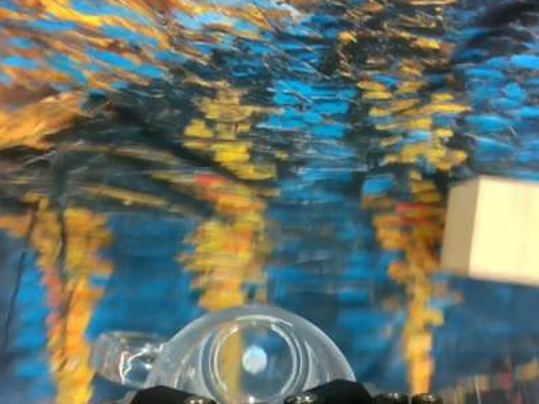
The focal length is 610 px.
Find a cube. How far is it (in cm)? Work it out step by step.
Location: (511, 217)
Edges: (502, 280), (515, 181)
Size in the image = √((515 − 502)² + (280 − 181)²) = 100 px
Actual size ≈ 6.1 cm
Depth = focal length × actual size ÷ size in the image = 610 × 6.1 ÷ 100 = 37.2 cm
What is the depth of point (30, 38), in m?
0.433
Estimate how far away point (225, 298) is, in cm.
43.3
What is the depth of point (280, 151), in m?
0.431
